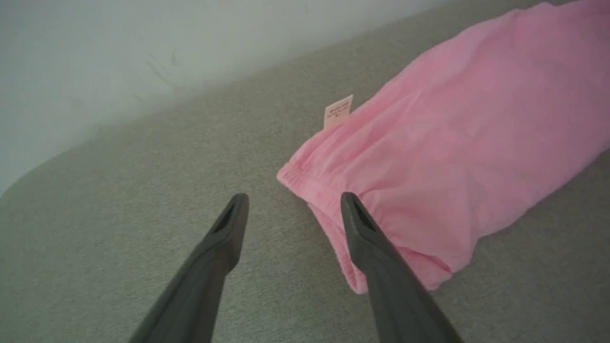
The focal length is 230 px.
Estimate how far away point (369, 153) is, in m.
0.184
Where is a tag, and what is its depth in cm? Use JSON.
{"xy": [337, 111], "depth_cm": 22.3}
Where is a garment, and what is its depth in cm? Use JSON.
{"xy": [482, 129], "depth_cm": 18.8}
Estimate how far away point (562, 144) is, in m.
0.181
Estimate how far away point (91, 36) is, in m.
0.292
